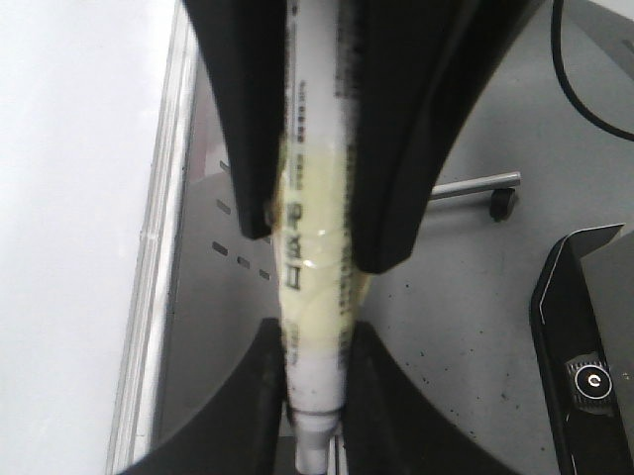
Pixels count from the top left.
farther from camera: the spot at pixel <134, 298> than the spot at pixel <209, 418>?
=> Yep
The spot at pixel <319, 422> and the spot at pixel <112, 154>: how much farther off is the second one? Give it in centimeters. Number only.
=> 18.2
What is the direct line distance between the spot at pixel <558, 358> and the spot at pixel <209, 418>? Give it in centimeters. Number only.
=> 91.7
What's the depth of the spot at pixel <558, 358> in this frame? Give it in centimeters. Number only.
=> 85.3
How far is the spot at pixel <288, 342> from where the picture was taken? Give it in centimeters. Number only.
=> 10.4
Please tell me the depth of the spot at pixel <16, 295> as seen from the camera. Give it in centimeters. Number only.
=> 24.3
